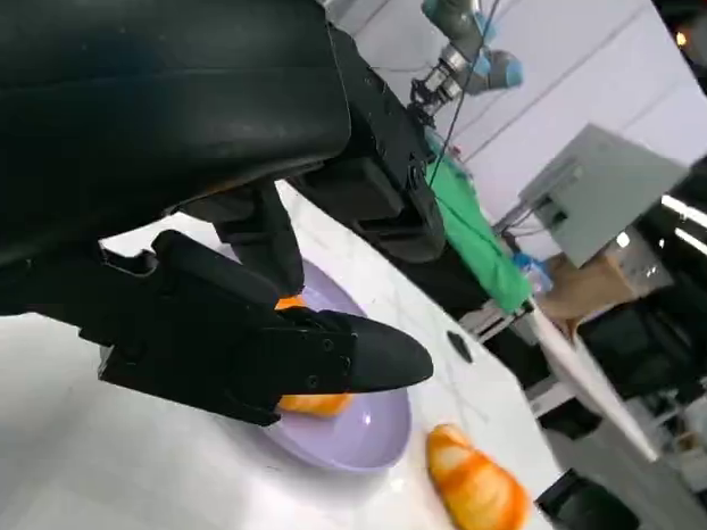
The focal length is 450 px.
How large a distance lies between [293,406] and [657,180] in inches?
47.88

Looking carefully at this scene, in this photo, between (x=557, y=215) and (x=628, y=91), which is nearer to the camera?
(x=557, y=215)

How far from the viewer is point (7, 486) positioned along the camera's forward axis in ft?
0.52

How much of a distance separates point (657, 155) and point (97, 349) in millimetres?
1369

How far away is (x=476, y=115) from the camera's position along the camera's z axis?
6.824 feet

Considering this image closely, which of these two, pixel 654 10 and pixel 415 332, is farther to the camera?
pixel 654 10

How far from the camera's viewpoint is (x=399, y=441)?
327 mm

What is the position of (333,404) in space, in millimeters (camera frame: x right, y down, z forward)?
(-13, 93, 297)

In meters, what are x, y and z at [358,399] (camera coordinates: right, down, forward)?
(0.004, 0.110, 0.363)

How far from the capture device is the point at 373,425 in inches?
13.59

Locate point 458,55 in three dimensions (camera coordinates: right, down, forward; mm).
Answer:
(268, -537, 1137)

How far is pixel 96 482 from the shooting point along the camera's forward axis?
0.18m

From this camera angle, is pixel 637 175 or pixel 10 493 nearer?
pixel 10 493

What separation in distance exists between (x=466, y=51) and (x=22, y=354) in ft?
3.89

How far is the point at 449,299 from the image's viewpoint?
3.104 feet

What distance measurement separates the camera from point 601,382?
1.27m

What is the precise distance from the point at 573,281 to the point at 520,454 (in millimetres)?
817

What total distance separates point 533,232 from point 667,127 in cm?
105.8

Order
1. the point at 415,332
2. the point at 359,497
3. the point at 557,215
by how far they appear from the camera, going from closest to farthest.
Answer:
the point at 359,497 → the point at 415,332 → the point at 557,215

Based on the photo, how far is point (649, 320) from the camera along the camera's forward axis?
6.631ft

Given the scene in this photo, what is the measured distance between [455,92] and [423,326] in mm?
911

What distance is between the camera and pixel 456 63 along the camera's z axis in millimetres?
1148

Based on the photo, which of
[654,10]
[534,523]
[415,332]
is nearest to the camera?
[534,523]
